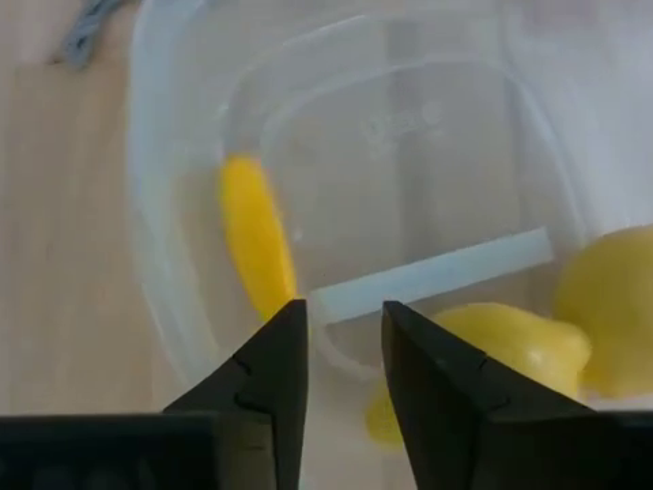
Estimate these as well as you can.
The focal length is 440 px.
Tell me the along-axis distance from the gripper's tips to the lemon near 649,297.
0.007 metres.
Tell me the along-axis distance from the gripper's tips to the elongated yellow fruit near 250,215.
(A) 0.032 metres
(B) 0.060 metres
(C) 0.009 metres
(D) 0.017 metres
(A)
